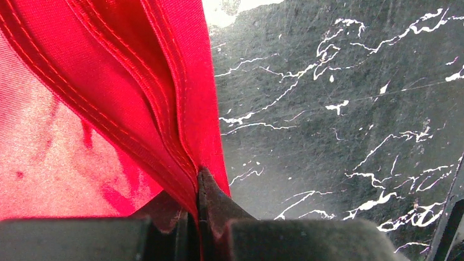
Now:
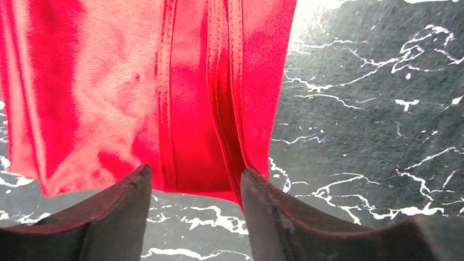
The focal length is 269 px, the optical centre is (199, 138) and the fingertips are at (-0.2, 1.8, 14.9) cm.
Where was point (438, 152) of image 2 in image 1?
[379, 144]
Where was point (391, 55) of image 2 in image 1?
[308, 61]
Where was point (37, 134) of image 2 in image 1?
out of view
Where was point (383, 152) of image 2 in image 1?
[328, 162]
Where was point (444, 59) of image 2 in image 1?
[362, 51]
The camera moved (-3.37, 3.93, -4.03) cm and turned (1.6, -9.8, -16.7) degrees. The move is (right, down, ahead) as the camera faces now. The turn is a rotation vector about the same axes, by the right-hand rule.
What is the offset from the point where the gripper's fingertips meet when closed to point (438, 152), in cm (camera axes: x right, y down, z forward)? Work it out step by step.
Same point in image 1: (379, 144)
Lens distortion: small
Corrected for the turn = (379, 144) rotated by (-1.6, 9.8, 16.7) degrees = (443, 219)
Shift in y = 219 − 152 = 67 px
Pixels from centre = 219 − 138 = 81 px
Depth = (focal length × move down − pixels from centre × move ahead) ÷ shift = (269 × 3.93 − 81 × (-4.03)) ÷ 67 = (1057.17 − (-326.43)) ÷ 67 = 1383.6 ÷ 67 = 20.7 cm
Right of the camera ≈ 18.8 cm
Down from the camera ≈ 1.1 cm
From the fingertips = (right, down, depth) − fingertips = (18.8, 1.1, 20.7) − (-0.2, 1.8, 14.9) = (19.0, -0.7, 5.8) cm
Would the fingertips close on that exact spot? no
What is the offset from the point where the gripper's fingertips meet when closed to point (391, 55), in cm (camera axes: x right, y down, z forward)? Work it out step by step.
Same point in image 1: (308, 61)
Lens distortion: small
Corrected for the turn = (308, 61) rotated by (-1.6, 9.8, 16.7) degrees = (384, 107)
Shift in y = 107 − 55 = 52 px
Pixels from centre = 107 − 138 = -31 px
Depth = (focal length × move down − pixels from centre × move ahead) ÷ shift = (269 × 3.93 − (-31) × (-4.03)) ÷ 52 = (1057.17 − 124.93) ÷ 52 = 932.24 ÷ 52 = 17.9 cm
Right of the camera ≈ 13.0 cm
Down from the camera ≈ -5.7 cm
From the fingertips = (right, down, depth) − fingertips = (13.0, -5.7, 17.9) − (-0.2, 1.8, 14.9) = (13.2, -7.5, 3.0) cm
Would the fingertips close on that exact spot? no
